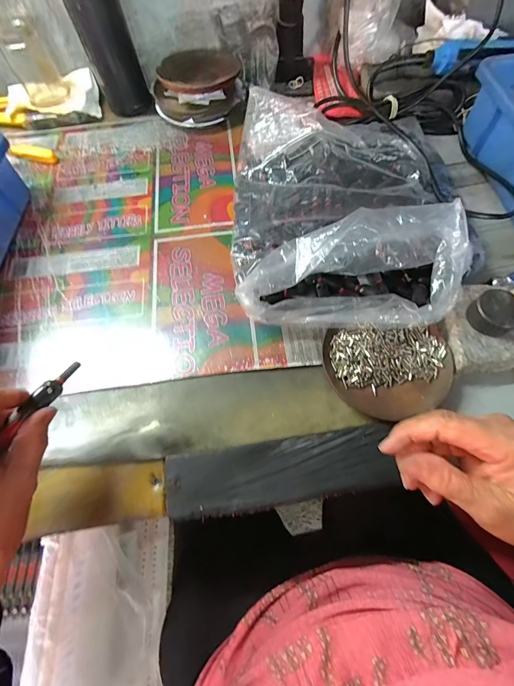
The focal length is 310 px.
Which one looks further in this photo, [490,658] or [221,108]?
[221,108]

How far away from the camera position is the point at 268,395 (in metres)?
0.29

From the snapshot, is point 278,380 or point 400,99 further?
point 400,99

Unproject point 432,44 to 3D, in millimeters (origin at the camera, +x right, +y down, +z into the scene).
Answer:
(245, -416, 437)

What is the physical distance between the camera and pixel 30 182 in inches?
16.82

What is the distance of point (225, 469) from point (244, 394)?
0.223 ft

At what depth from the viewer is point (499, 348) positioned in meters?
0.28

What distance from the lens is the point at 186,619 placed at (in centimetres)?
37.3

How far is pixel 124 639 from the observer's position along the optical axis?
51.1 cm

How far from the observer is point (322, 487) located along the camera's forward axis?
25.9 centimetres

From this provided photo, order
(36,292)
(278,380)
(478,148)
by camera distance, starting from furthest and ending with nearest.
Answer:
1. (478,148)
2. (36,292)
3. (278,380)

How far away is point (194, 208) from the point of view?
0.40 meters

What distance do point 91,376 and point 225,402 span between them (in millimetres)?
138

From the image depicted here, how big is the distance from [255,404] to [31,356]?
9.43 inches

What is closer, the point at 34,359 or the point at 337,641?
the point at 337,641

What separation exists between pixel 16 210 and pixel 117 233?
0.13 m

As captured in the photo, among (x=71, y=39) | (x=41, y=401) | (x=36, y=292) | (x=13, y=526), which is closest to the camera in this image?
(x=13, y=526)

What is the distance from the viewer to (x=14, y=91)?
1.529ft

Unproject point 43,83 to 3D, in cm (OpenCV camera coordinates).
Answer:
(-30.8, -37.4, 44.6)

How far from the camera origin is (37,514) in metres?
0.26

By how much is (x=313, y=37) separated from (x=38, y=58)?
0.41 metres

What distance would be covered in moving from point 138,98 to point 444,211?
0.47 m

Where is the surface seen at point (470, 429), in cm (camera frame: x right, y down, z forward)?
(12.9, 5.3, 19.1)
